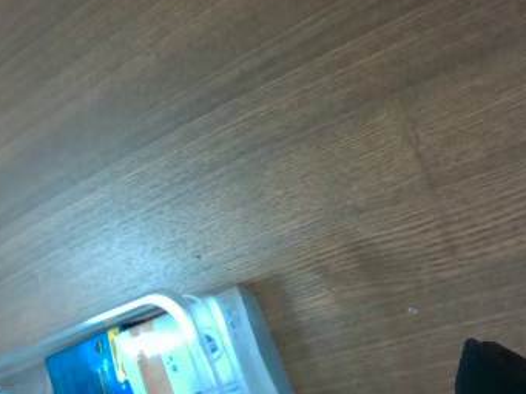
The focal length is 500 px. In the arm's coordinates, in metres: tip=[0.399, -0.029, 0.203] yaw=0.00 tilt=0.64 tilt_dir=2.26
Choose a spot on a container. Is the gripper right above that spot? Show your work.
Container: pixel (193, 339)
Going straight down, the gripper lands at: (392, 257)
Gap right in the picture: about -0.105 m
Gap up in the picture: about -0.048 m
Picture right, in the arm's axes = (cos(yaw), sin(yaw)) = (cos(0.00), sin(0.00)) = (1.000, 0.000)
Picture up, in the arm's axes = (-sin(yaw), cos(yaw)) = (0.000, 1.000)
Move = gap right * picture right + gap up * picture up = -0.105 * (1.000, 0.000) + (-0.048) * (0.000, 1.000) = (-0.105, -0.048) m
Target = tip + move = (0.399, -0.029) + (-0.105, -0.048) = (0.294, -0.077) m
Distance to move = sqrt((-0.105)^2 + (-0.048)^2) = 0.115 m
Lined up (within 0.02 m)? 0.115 >= 0.02, so no
